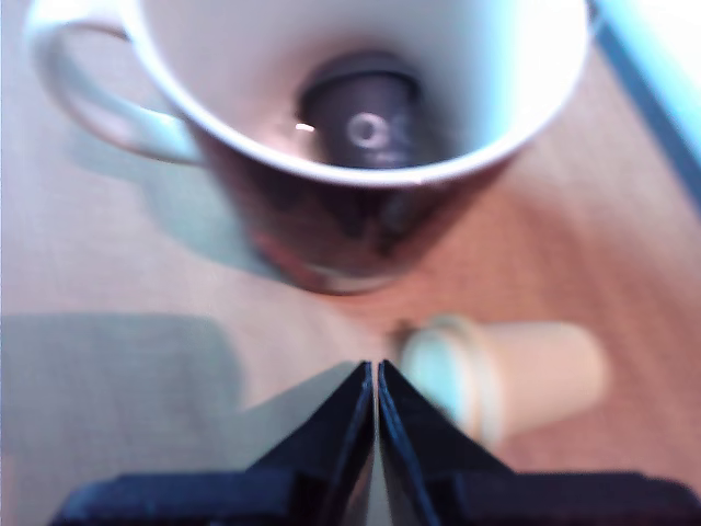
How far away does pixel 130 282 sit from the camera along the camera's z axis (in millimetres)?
146

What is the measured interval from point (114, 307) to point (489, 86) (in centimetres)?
11.7

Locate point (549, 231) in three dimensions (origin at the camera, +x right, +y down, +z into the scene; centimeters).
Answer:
(6.6, -1.0, 16.4)

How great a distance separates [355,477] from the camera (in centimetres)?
9.7

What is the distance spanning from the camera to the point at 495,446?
11.3cm

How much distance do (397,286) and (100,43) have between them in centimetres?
13.2

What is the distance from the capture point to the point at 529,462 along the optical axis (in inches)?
5.45

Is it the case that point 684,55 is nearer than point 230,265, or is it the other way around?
point 230,265

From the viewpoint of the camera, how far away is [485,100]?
12.3 cm

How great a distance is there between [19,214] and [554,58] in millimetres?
150

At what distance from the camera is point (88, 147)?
15.9cm

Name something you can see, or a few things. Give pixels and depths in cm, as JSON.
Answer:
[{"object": "grey capsule", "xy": [367, 110], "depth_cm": 13.0}, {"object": "white handle", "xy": [99, 99], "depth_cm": 12.3}]

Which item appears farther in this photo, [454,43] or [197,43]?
[454,43]

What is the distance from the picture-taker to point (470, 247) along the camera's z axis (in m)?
0.160

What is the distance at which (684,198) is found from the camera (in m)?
0.173

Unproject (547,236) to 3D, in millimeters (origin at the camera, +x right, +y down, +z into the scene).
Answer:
(65, -9, 164)

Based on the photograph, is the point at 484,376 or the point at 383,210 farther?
the point at 484,376

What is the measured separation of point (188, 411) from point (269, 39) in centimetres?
10.0
